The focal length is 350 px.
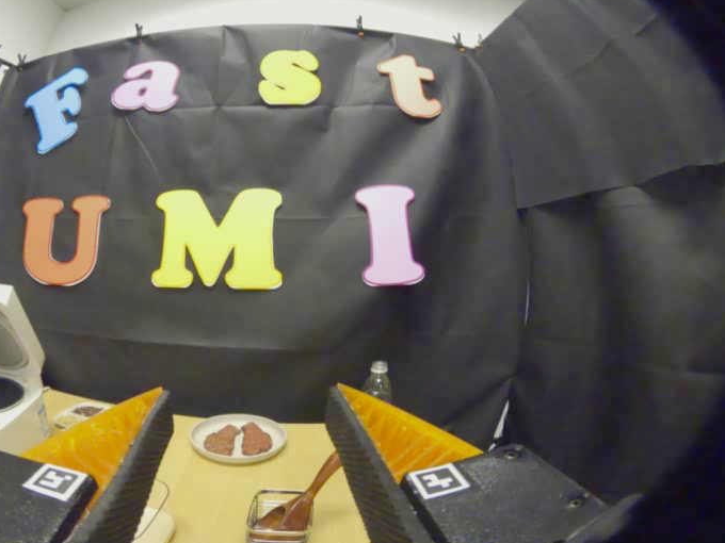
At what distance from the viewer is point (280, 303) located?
0.87 meters

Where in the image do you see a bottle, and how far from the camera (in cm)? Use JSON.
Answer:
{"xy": [375, 380], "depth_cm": 63.9}

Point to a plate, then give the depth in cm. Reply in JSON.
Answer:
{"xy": [237, 439], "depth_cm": 59.3}

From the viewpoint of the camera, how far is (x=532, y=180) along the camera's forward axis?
0.94 metres

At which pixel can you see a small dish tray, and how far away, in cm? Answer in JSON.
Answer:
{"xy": [79, 412], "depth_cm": 52.6}

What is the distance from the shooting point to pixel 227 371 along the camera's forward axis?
818 millimetres

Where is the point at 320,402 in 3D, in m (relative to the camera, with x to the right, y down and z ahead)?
(-0.094, 0.412, 0.889)

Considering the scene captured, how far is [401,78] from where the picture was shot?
97.9 cm

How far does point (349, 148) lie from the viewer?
0.93 m

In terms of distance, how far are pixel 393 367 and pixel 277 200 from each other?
0.62 metres

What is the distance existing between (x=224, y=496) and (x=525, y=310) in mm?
966

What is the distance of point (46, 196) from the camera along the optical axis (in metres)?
0.66

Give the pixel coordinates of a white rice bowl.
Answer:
[150, 540]

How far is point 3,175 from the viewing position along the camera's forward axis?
589mm

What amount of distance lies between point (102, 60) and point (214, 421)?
1.33m

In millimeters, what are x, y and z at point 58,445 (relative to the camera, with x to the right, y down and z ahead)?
(-86, 66, 62)

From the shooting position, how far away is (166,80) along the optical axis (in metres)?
0.78

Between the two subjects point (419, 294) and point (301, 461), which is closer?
point (301, 461)

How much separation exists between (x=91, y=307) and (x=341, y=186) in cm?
79.6

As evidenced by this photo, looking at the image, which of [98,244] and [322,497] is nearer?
[322,497]

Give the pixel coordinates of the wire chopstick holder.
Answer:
(278, 538)

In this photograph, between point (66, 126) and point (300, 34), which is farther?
point (300, 34)
